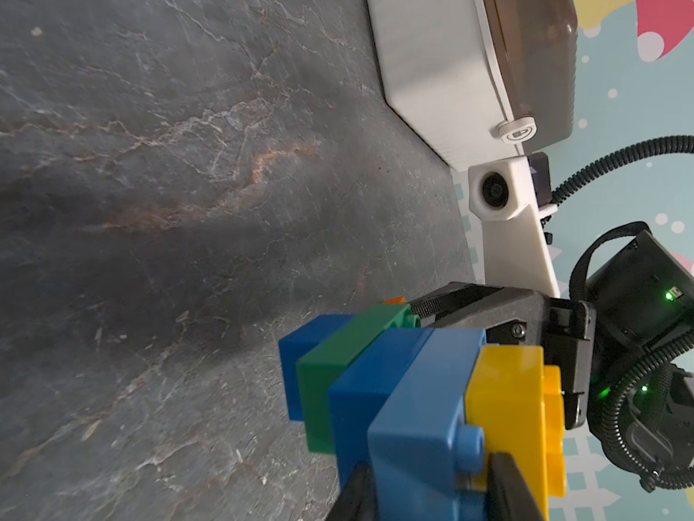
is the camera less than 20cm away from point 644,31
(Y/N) N
